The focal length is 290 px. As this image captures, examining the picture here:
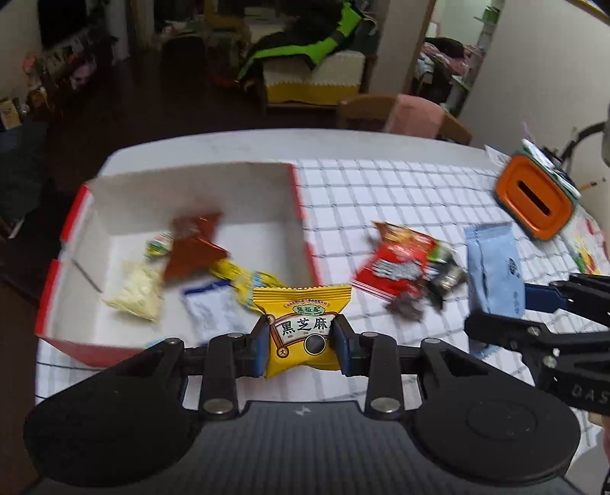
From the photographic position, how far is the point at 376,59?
66.77 inches

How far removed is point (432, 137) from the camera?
75.1cm

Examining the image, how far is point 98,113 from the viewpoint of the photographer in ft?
6.231

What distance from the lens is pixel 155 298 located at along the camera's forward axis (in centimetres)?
30.2

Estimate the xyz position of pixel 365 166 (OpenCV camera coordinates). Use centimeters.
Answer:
(12.2, -16.8, 52.4)

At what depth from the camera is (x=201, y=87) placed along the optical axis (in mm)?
2178

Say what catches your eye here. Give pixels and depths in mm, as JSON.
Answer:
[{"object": "pale yellow bag", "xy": [137, 289], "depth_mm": 286}, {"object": "checked tabletop", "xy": [381, 182], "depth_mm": 502}, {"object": "white sachet", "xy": [214, 308], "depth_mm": 307}, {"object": "red-and-white box", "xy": [191, 178], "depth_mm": 326}, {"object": "yellow sesame snack packet", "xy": [301, 328], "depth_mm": 141}, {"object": "dark wrapper", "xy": [446, 277], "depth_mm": 359}]

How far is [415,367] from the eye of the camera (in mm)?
88

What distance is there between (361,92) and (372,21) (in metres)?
0.582

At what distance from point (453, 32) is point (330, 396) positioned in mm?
4590

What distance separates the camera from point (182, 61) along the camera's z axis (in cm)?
267.6

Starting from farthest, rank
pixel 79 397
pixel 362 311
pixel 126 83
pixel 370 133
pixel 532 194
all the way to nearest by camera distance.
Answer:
pixel 126 83
pixel 370 133
pixel 532 194
pixel 362 311
pixel 79 397

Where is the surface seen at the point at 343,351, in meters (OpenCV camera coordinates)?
(0.017, 0.041, 0.113)

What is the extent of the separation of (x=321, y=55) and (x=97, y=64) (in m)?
3.105

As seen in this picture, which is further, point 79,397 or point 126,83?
point 126,83

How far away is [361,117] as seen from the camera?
728 mm

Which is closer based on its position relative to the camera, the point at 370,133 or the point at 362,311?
the point at 362,311

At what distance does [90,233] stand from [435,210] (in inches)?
21.76
